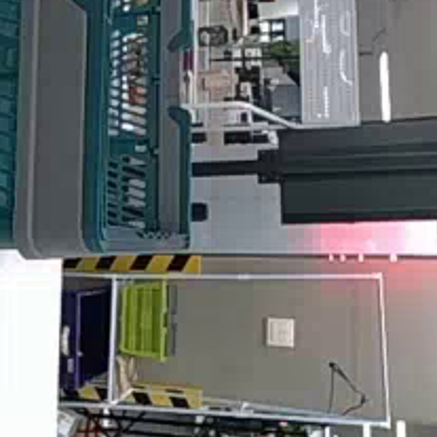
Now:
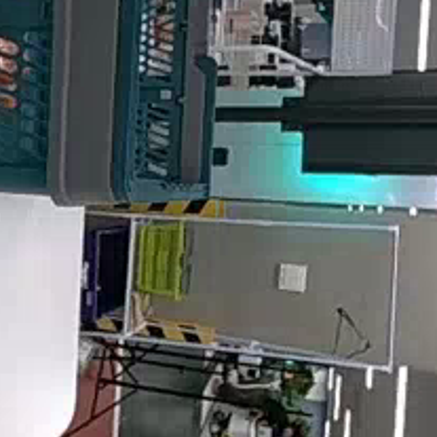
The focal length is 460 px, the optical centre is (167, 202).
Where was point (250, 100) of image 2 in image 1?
[226, 155]
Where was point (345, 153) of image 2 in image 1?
[322, 202]
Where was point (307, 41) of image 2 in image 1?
[277, 100]
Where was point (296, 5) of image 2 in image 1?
[264, 68]
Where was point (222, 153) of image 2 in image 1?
[201, 207]
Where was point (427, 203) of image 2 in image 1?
[406, 249]
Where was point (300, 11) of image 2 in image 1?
[269, 73]
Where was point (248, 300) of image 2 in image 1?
[236, 359]
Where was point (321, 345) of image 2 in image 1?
[315, 402]
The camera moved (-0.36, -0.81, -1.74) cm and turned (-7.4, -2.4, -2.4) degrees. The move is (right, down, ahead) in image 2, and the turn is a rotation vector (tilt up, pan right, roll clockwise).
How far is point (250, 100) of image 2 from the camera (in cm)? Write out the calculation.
In image 1: (226, 155)
Lens distortion: small
Corrected for the turn = (226, 155) rotated by (7.4, 2.4, 2.4) degrees = (250, 96)
Parallax in y = 96 − 100 = -4 px, too small to triangulate
Estimated depth ≈ 235.4 cm
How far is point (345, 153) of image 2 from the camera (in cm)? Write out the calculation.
In image 1: (322, 202)
Lens distortion: small
Corrected for the turn = (322, 202) rotated by (7.4, 2.4, 2.4) degrees = (346, 149)
Parallax in y = 149 − 153 = -4 px, too small to triangulate
Estimated depth ≈ 150.1 cm
